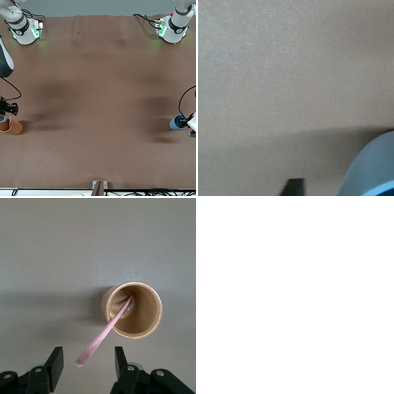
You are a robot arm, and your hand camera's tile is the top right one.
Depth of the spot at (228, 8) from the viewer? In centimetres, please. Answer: 22.6
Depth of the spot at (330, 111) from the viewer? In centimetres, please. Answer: 22.5
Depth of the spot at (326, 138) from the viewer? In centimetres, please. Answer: 22.9
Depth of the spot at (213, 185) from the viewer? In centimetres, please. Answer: 24.6
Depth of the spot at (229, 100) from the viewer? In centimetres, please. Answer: 23.5
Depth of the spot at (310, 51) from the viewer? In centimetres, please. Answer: 22.1
